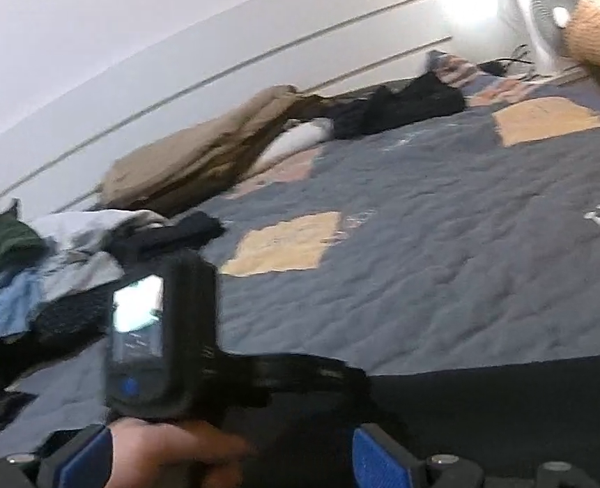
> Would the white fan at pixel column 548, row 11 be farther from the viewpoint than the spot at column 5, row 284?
Yep
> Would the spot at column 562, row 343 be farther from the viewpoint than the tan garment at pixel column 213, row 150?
Nope
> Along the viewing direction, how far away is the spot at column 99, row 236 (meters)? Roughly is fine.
0.91 meters
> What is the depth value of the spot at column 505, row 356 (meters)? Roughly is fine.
0.38 meters
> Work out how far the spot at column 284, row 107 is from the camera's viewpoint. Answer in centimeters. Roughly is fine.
149 centimeters
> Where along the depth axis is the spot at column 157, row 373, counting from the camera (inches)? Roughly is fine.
11 inches
